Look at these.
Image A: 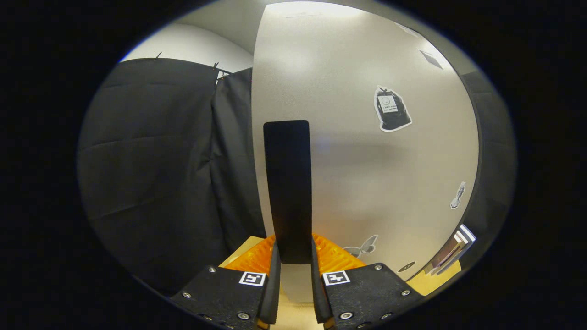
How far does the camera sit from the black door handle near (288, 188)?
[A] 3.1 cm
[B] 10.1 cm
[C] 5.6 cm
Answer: B
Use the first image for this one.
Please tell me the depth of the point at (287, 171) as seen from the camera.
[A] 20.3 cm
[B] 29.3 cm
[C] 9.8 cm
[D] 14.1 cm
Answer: C
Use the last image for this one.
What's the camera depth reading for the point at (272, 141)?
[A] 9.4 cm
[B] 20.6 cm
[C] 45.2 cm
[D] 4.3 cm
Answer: A
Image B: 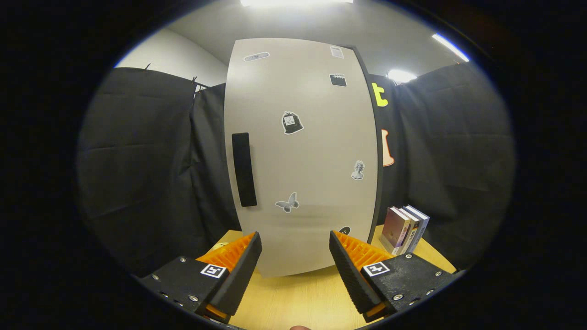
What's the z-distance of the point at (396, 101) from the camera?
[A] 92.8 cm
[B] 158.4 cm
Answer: A
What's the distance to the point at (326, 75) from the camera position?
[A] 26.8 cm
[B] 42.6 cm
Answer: A
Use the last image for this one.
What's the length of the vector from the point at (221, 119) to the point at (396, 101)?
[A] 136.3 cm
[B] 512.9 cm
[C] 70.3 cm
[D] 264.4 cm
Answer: A
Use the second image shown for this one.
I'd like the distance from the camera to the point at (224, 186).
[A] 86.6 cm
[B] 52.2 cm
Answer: A
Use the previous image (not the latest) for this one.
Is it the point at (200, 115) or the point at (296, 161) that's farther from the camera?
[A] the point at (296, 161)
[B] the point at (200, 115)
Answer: B
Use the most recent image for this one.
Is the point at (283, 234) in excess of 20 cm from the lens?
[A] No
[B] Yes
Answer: B
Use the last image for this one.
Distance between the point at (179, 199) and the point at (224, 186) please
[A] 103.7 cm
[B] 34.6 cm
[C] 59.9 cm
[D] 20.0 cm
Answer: B
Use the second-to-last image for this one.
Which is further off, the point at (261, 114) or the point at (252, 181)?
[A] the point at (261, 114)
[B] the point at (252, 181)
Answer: B
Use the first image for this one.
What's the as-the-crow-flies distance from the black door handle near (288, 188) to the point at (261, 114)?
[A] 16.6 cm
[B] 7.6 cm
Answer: B
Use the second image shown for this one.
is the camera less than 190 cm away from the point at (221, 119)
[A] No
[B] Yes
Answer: B
